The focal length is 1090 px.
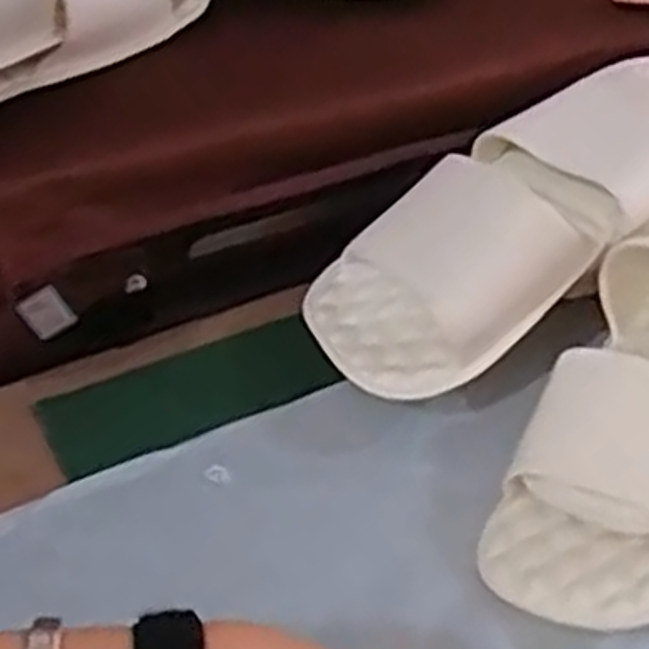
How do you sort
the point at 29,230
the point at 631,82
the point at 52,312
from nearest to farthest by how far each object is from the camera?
the point at 29,230 → the point at 52,312 → the point at 631,82

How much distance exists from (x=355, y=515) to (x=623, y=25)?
32.8 centimetres

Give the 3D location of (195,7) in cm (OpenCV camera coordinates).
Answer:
(-7.0, -17.3, 57.9)

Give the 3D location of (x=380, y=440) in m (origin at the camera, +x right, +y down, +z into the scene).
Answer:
(0.026, 0.055, 0.533)

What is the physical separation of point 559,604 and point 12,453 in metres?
0.255

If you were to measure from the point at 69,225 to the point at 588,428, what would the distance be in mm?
247

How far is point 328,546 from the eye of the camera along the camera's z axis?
19.49 inches

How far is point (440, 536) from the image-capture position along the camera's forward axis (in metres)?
0.501

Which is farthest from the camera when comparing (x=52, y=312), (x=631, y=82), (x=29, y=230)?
(x=631, y=82)

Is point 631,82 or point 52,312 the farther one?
point 631,82

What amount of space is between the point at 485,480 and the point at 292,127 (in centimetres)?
19.3

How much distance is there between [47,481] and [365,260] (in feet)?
0.642

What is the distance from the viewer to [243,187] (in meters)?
0.530

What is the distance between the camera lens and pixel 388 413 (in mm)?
541

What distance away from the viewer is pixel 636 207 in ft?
1.811

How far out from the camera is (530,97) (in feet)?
1.976

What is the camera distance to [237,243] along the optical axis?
0.581m

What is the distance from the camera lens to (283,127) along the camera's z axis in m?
0.536

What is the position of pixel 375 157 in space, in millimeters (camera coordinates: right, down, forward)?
(26, -88, 569)

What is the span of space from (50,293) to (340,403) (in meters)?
0.154

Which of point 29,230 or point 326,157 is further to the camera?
point 326,157

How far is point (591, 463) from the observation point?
1.560 ft
